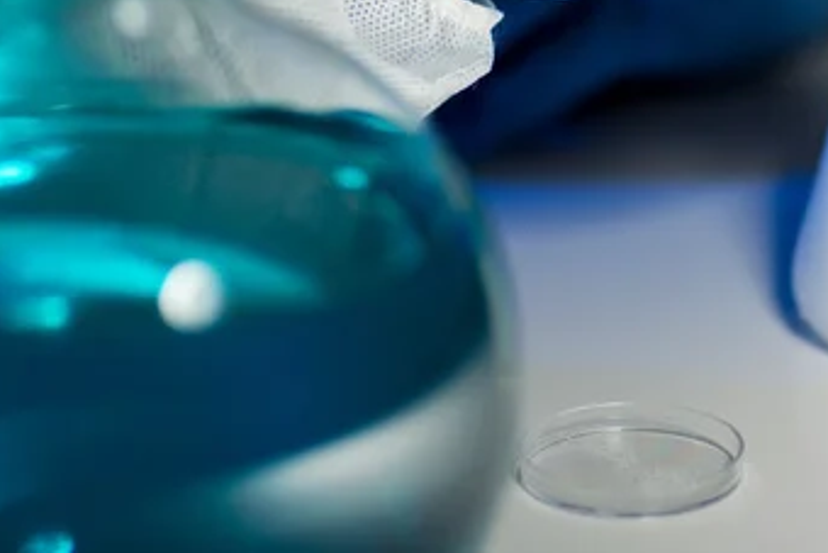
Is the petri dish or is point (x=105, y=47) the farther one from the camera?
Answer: petri dish
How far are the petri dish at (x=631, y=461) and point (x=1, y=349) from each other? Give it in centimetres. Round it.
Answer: 24
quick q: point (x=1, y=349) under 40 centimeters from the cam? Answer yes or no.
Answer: No
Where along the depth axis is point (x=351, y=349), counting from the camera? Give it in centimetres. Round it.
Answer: 58
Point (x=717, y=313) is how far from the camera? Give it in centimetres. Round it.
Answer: 87
